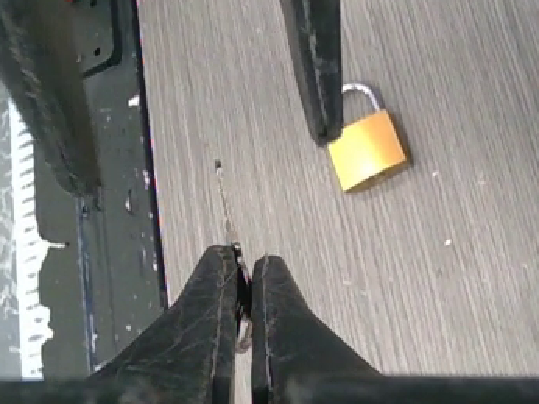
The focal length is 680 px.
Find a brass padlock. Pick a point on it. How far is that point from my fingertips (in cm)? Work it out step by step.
Where the fingertips would meet: at (247, 267), depth ≈ 14.9 cm
Brass padlock: at (369, 156), depth ≈ 33.8 cm
Forward = object depth − fingertip depth = 33.8 − 14.9 = 18.9 cm
Right of the fingertips ≈ 5.7 cm
Down from the fingertips ≈ -3.4 cm
Straight-line distance = √(forward² + right² + down²) = √(18.9² + 5.7² + (-3.4)²) = 20.0 cm
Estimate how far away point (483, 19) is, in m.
0.334
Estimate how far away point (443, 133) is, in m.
0.334
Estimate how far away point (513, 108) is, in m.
0.318
